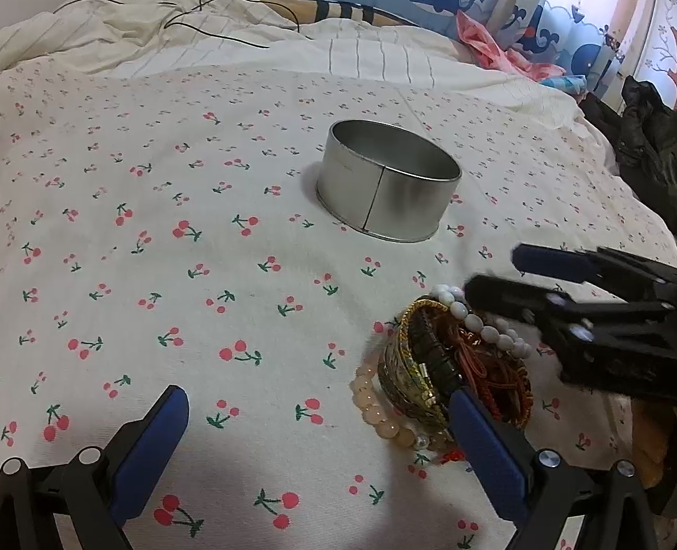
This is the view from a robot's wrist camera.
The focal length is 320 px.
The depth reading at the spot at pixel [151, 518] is 7.1cm.
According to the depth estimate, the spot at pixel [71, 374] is 10.2cm from the camera.
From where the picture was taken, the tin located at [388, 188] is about 18.8cm away.
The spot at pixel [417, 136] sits 24.6cm from the camera.
